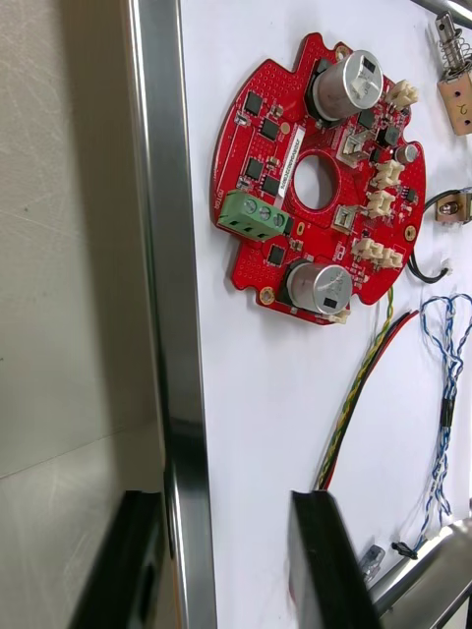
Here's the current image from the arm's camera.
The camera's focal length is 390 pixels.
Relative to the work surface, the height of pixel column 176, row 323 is 1.5 cm.
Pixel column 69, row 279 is 0.0 cm above the work surface.
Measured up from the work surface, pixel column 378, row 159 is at 1.6 cm.
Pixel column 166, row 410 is 1.5 cm above the work surface.
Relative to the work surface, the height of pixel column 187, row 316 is 1.5 cm.
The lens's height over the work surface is 10.8 cm.
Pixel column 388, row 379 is 0.0 cm above the work surface.
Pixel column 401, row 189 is 1.8 cm above the work surface.
